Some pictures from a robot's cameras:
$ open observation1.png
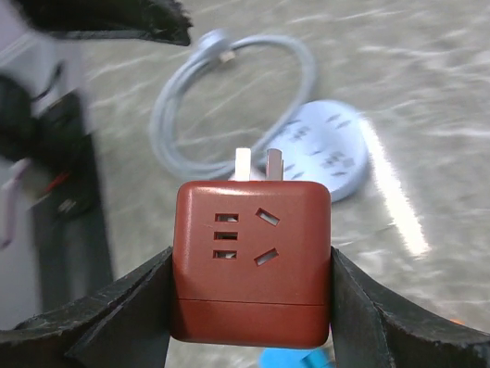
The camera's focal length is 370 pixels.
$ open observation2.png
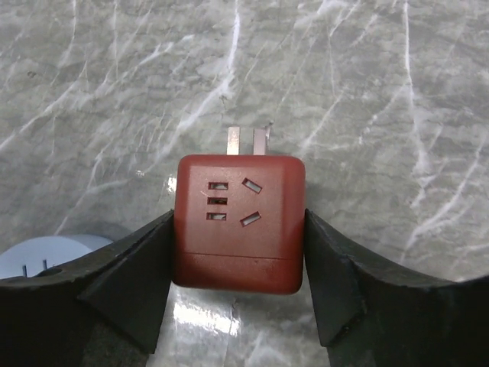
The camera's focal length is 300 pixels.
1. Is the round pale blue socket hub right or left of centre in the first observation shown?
right
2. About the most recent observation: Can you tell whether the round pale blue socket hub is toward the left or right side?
left
